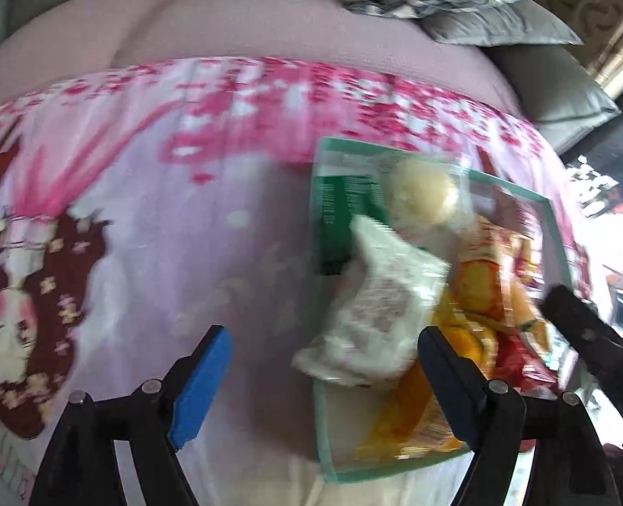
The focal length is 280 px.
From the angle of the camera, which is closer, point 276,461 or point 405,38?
point 276,461

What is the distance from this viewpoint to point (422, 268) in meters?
0.149

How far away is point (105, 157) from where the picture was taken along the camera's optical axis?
18.6cm

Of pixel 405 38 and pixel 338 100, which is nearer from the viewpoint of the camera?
pixel 338 100

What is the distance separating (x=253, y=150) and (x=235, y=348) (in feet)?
0.493

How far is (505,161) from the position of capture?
11.65 inches

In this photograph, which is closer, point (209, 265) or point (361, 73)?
point (209, 265)

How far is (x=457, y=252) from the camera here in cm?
21.6

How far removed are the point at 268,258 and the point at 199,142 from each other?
116 millimetres

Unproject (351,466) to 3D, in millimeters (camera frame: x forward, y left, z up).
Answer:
(136, -23, -131)

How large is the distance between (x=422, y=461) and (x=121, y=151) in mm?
323

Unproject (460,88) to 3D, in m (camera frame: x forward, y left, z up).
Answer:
(0.343, -0.229, 0.259)

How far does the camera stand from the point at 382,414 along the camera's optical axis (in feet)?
0.459

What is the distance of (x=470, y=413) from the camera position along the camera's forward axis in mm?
61

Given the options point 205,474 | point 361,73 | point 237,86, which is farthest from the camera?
point 361,73

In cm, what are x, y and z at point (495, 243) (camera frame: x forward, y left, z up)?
(17.9, -13.7, 0.7)

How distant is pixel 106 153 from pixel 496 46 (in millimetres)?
730

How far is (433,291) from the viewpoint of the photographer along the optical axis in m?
0.146

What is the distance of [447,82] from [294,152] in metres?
0.305

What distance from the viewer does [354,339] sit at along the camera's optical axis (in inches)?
5.29

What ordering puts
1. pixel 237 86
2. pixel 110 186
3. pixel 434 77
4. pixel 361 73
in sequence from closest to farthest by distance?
pixel 110 186, pixel 237 86, pixel 361 73, pixel 434 77

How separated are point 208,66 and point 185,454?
1.164ft

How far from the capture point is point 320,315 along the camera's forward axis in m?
0.180
